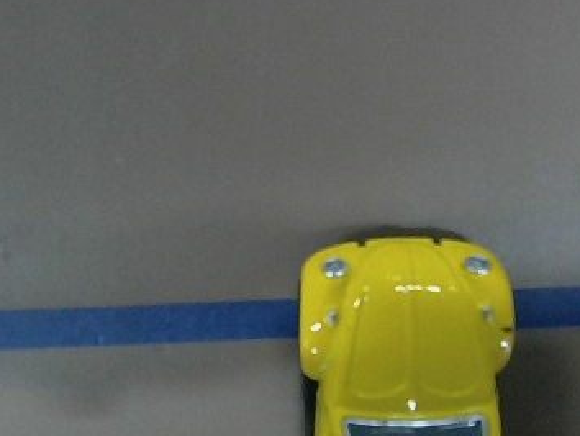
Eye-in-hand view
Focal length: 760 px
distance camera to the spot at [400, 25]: 17.9 centimetres
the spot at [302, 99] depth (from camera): 18.2 centimetres
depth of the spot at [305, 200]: 18.6 centimetres
